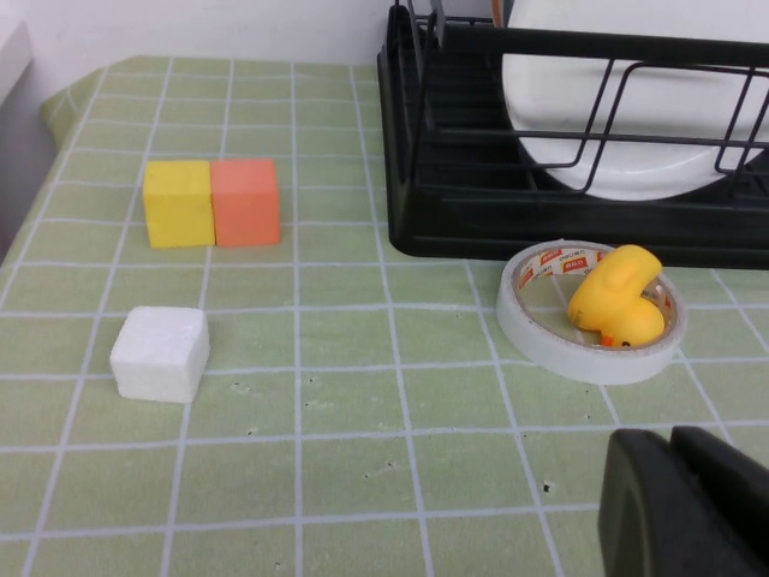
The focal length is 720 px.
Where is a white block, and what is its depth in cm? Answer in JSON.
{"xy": [161, 351], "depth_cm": 32.9}
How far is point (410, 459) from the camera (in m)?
0.325
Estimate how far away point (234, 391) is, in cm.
34.9
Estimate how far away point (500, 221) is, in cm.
43.1
